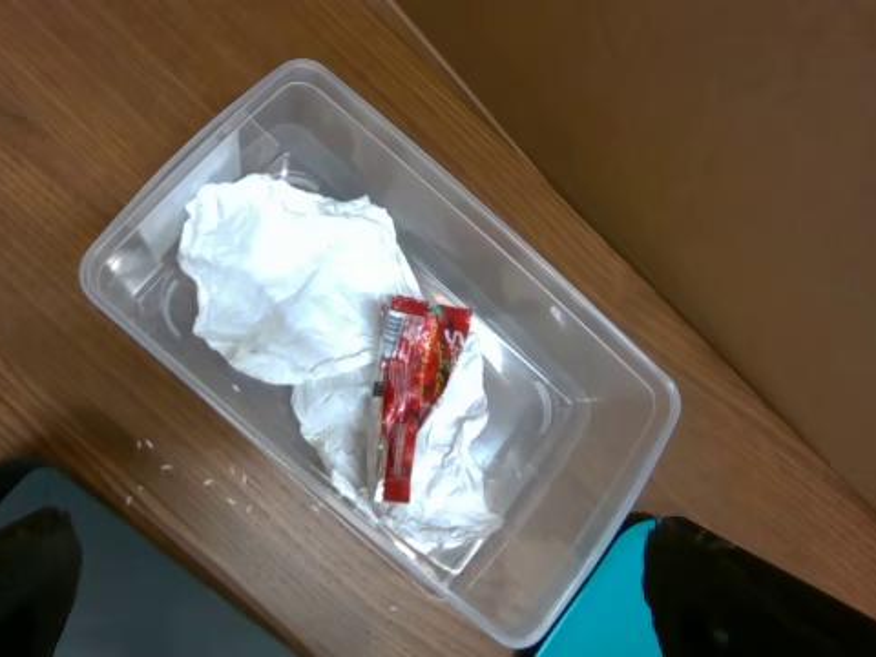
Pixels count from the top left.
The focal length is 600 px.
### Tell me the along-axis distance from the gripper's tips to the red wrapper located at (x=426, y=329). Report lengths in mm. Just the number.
290

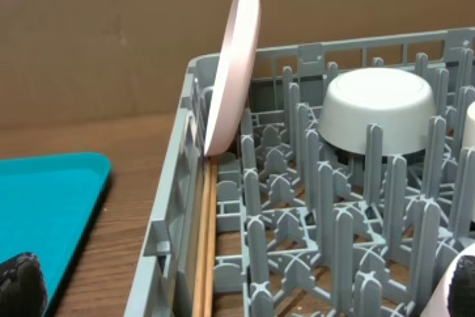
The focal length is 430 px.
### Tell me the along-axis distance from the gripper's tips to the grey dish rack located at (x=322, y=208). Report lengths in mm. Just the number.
188

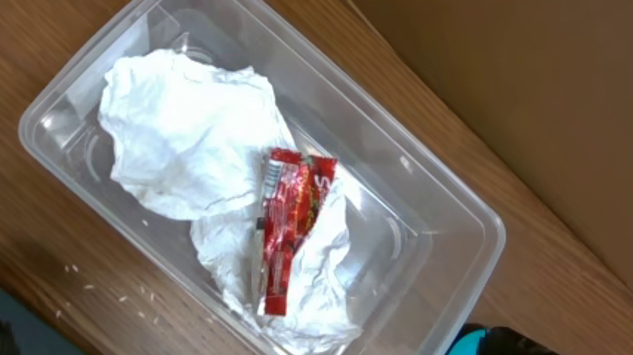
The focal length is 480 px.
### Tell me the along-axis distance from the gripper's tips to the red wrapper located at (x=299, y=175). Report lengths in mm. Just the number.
290

